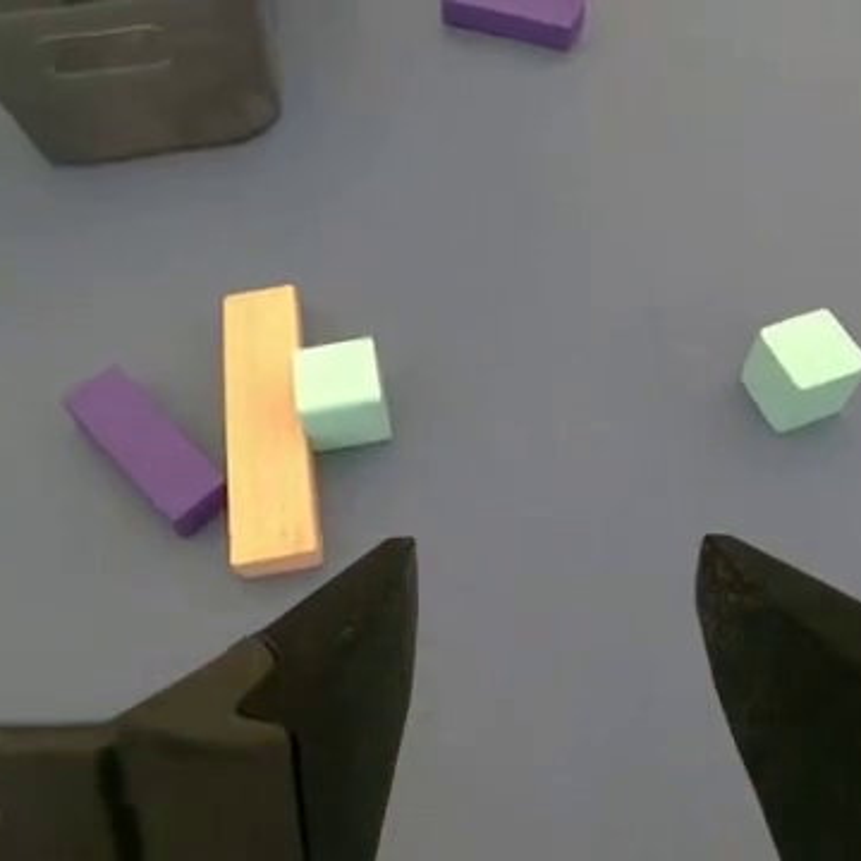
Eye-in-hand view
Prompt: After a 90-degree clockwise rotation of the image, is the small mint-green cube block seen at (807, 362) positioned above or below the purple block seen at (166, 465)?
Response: below

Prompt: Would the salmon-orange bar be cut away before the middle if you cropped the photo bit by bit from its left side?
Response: yes

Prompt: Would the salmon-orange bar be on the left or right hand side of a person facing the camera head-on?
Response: right

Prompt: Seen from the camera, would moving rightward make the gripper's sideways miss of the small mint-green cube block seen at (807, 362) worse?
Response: no

